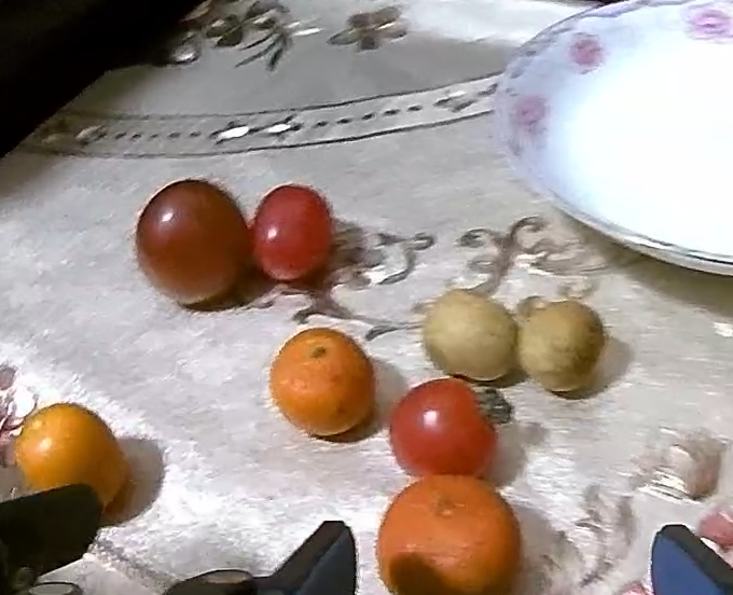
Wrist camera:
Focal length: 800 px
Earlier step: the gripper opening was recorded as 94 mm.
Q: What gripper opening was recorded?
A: 94 mm
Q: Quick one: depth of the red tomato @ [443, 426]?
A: 201 mm
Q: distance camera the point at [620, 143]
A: 292 mm
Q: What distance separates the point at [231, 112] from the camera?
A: 370 mm
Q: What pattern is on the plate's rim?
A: pink flowers
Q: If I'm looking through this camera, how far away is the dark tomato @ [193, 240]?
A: 262 mm
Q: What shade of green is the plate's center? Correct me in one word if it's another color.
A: White
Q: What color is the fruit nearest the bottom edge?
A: It is orange.
